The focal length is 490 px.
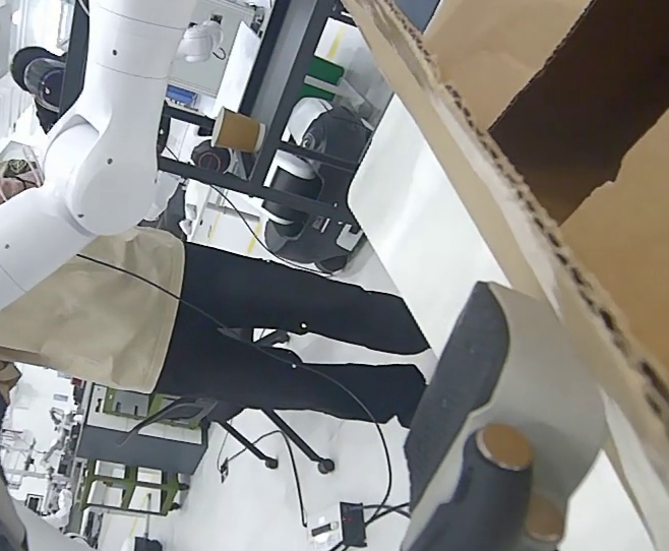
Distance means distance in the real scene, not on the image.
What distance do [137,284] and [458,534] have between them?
88.0 centimetres

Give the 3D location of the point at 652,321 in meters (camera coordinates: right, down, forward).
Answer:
(0.086, 0.014, 0.150)

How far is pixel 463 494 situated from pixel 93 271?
0.885 metres

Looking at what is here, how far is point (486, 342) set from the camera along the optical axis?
9.4 cm

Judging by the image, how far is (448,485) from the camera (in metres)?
0.080

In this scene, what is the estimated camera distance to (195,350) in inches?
37.47

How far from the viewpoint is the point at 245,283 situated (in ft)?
3.300

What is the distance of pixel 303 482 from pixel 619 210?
195.7cm

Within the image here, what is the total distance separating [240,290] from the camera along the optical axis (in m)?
0.998

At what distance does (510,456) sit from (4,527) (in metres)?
0.076

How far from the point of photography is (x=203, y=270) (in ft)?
3.161

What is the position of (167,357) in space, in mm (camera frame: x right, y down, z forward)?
(-325, 171, 917)

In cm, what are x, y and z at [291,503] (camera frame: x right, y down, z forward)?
(-17.8, 92.2, 195.7)

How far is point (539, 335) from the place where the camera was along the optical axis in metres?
0.092

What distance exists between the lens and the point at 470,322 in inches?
4.00

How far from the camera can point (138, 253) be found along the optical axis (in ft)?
2.871
